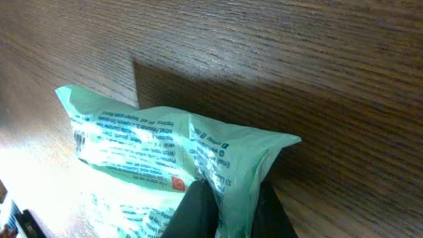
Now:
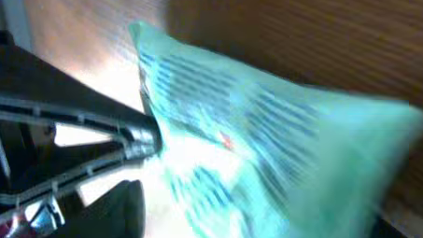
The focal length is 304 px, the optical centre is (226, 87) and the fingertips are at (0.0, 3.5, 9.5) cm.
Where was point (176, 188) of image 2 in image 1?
[133, 237]
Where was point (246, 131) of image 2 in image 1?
[192, 167]
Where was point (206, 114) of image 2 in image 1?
[152, 160]
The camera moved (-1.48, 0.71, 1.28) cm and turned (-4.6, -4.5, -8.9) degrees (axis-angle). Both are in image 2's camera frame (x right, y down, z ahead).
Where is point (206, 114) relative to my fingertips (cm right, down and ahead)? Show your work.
Same point in image 1: (152, 160)
Lens distortion: small
Without the rotation = (152, 160) rotated by (4.6, 4.5, 8.9) degrees = (169, 124)
Shift in x = 169 - 206 = -37 px
Pixels from centre = 169 - 226 = -57 px
Depth = (focal length · move right - pixels from centre · move ahead) / shift = (304 · (-1.48) - (-57) · 1.28) / (-37) = (-449.92 - (-72.96)) / (-37) = -376.96 / (-37) = 10.2 cm
Right of the camera = (x - centre x) · depth / focal length = (206 - 226) · 10.2 / 304 = -0.7 cm
Down from the camera = (y - centre y) · depth / focal length = (114 - 87) · 10.2 / 304 = 0.9 cm
Offset = (right, down, depth) - fingertips = (-0.7, 0.9, 10.2) - (0.0, 3.5, 9.5) = (-0.7, -2.6, 0.7) cm
Between the fingers? no
